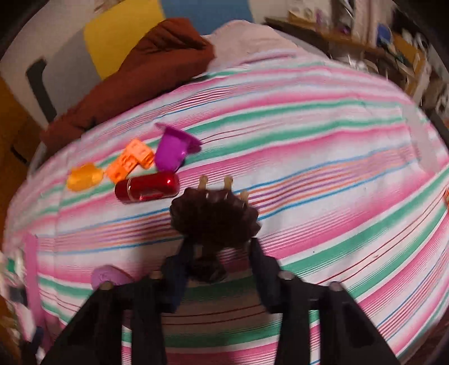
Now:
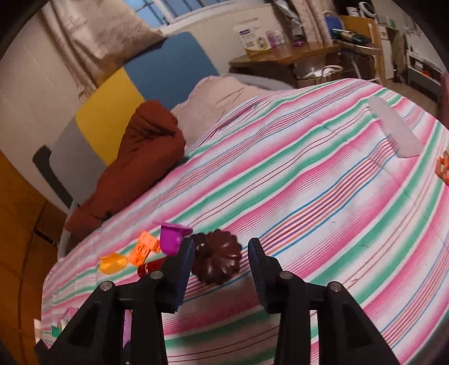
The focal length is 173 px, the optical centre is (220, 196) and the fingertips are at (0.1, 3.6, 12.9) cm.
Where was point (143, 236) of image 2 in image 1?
[133, 145]
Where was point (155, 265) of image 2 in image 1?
[141, 182]
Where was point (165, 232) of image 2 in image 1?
[166, 140]
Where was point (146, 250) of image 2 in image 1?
[132, 163]
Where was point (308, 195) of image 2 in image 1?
[343, 153]
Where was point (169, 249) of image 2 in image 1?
[167, 163]
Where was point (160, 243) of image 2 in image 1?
[154, 155]
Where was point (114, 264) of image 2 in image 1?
[86, 179]
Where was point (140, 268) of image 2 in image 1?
[119, 185]
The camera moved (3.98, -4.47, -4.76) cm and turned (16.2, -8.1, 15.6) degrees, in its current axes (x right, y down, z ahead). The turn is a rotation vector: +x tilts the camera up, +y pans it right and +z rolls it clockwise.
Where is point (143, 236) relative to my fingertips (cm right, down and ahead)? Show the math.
Match in image 1: (133, 145)
Lens distortion: too large to triangulate
Depth ≈ 25.6 cm
Right of the camera ≈ -12.5 cm
Down from the camera ≈ 6.6 cm
From the fingertips = (right, down, depth) - fingertips = (-12.5, 6.6, 25.6) - (0.1, 3.6, 12.9) = (-12.6, 3.0, 12.7) cm
If I closed now, would that point be between the fingertips? no
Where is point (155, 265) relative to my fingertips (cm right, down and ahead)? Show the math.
Match in image 1: (141, 182)
Lens distortion: too large to triangulate
Depth ≈ 20.8 cm
Right of the camera ≈ -8.9 cm
Down from the camera ≈ 9.4 cm
From the fingertips = (right, down, depth) - fingertips = (-8.9, 9.4, 20.8) - (0.1, 3.6, 12.9) = (-9.0, 5.8, 7.9) cm
If I closed now, would that point be between the fingertips? no
